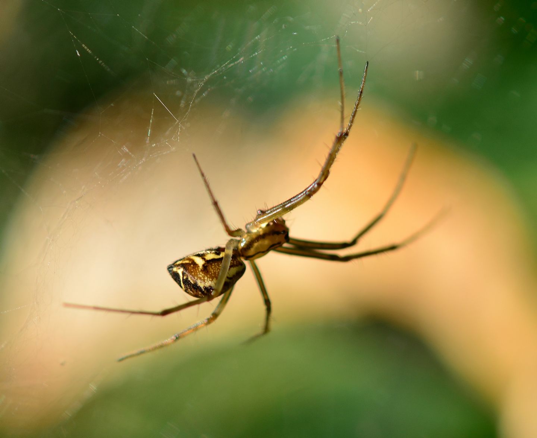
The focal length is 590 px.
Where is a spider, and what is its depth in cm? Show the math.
Position in the image: (260, 241)
Opposite edges: (118, 359), (413, 145)
Size in pixels = √((413 − 118)² + (359 − 145)²) = 364 px
True size ≈ 1.7 cm
Depth = focal length × true size ÷ size in pixels = 590 × 1.7 ÷ 364 = 2.8 cm
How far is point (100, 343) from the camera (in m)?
0.036
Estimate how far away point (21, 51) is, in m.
0.035
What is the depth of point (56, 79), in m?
0.037
